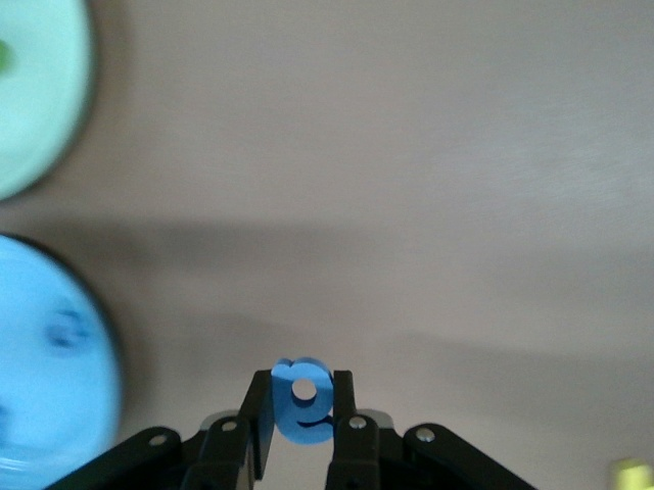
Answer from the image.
(1) Find out if the blue letter at (302, 400) is farther than 230 millimeters from the camera
Solution: no
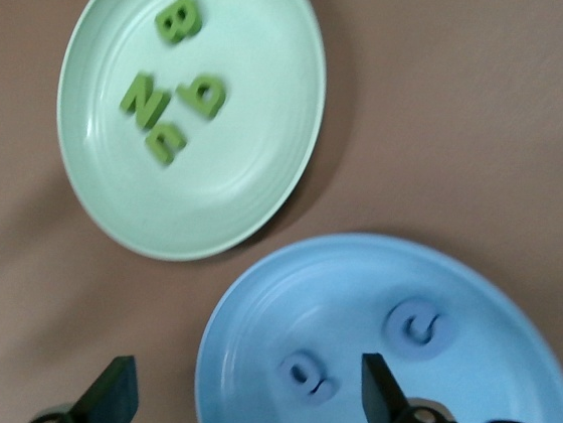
(2) Find out if the blue plate at (496, 308) is farther than 300 millimeters from the camera
Solution: no
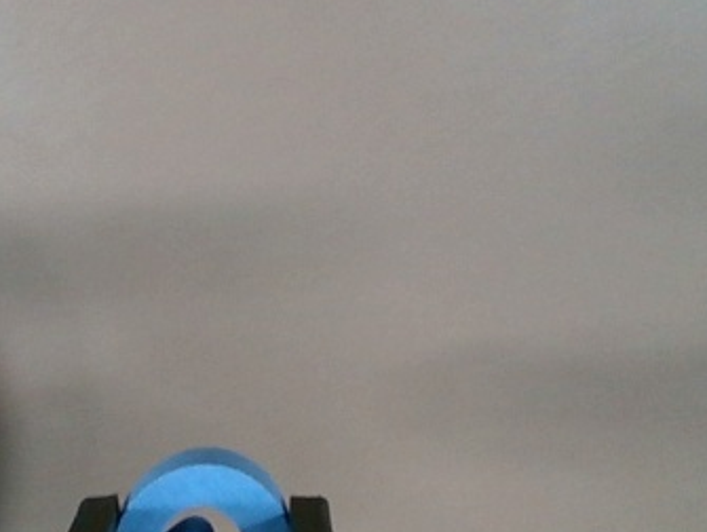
(3) Find out if the spot at pixel (463, 184) is farther than 500 millimeters from the camera
Solution: no
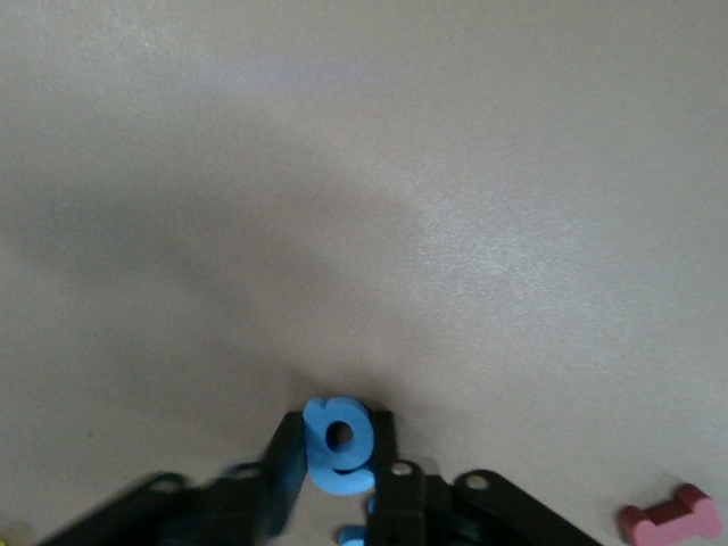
(4) Find out if the blue letter at (338, 447) is farther than 300 millimeters from the camera
Solution: no
